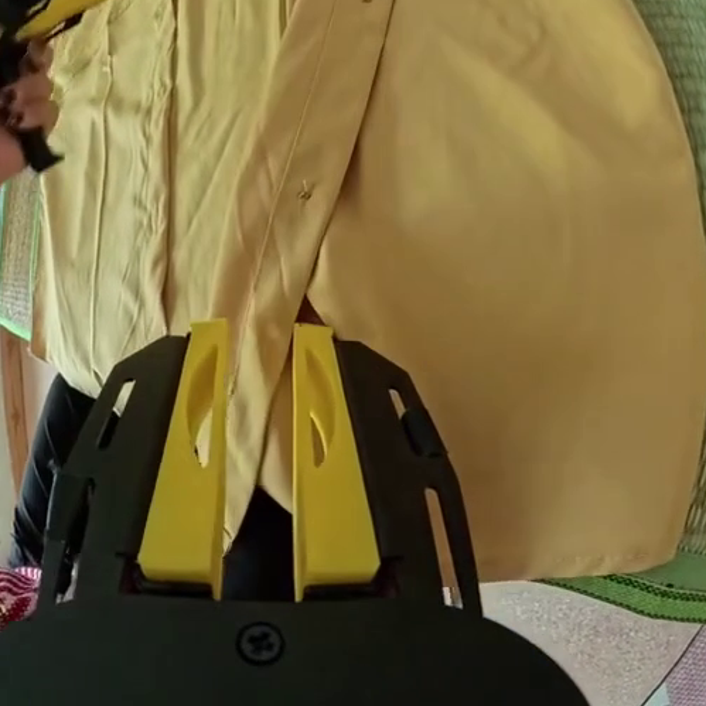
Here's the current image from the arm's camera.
**What depth would a depth sensor at the camera report for the surface at (29, 367)? A rough figure will do.**
206cm.

**What depth would a depth sensor at the camera report for the shirt at (498, 214)? A rough figure will do.**
15cm.

**What depth would a depth sensor at the camera report for the surface at (323, 2)? A rough figure will do.**
15cm.

**What depth would a depth sensor at the camera report for the surface at (178, 372)? A rough figure will do.**
9cm.

**What depth would a depth sensor at the camera report for the surface at (112, 317)? A rough figure will do.**
30cm.

**What depth would a depth sensor at the camera report for the surface at (248, 102)? A rough figure will do.**
21cm.

**Check whether the distance from the camera to the surface at (497, 60) is below 31cm.**
Yes.

**Determine the distance from the surface at (112, 317) to the shirt at (498, 214). A rough figure will do.**
30cm.

